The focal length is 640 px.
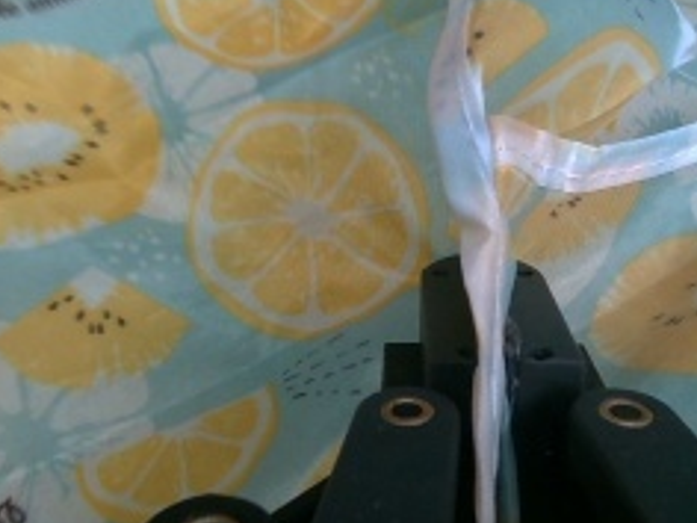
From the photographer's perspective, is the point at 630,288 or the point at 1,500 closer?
the point at 1,500

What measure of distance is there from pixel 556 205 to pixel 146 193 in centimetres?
8.9

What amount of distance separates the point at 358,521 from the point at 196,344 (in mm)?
72

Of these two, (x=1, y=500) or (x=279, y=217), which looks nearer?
(x=1, y=500)

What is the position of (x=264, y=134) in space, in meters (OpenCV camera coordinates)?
(-0.019, -0.029, 0.152)

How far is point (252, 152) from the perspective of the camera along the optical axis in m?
0.15

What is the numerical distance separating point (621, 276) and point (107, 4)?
13.8cm

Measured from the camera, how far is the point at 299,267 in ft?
0.44

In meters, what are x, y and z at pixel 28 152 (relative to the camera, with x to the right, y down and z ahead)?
(-0.066, -0.023, 0.141)

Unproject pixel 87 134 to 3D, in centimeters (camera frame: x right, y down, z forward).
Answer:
(-5.6, -2.8, 14.6)

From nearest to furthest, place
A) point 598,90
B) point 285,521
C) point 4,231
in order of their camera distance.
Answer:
1. point 285,521
2. point 4,231
3. point 598,90

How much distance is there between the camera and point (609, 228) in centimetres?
14.1

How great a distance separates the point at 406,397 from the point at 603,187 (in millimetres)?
94

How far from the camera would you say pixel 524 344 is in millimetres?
81

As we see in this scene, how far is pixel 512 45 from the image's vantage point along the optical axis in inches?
5.63

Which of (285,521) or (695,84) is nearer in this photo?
(285,521)

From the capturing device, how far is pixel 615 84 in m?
0.16

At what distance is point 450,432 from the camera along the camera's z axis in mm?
68

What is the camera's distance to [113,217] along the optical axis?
0.14 m

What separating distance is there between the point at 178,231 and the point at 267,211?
0.02 metres

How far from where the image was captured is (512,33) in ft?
0.47

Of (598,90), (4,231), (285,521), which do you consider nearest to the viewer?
(285,521)

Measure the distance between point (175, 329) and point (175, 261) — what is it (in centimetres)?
1.5
